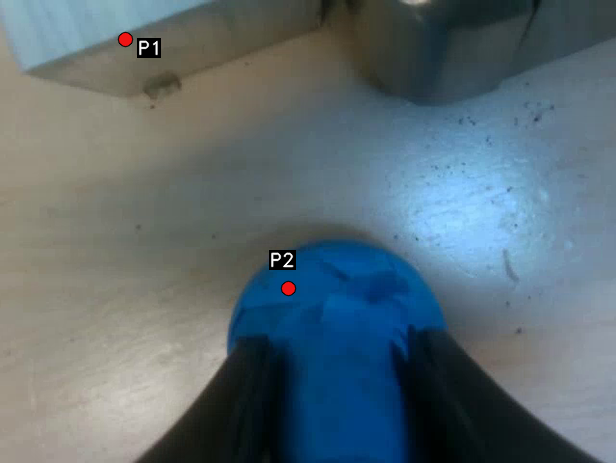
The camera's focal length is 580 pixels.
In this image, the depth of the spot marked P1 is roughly 0.095 m.
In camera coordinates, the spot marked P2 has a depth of 0.113 m.
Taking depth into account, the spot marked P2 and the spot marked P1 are 0.052 m apart.
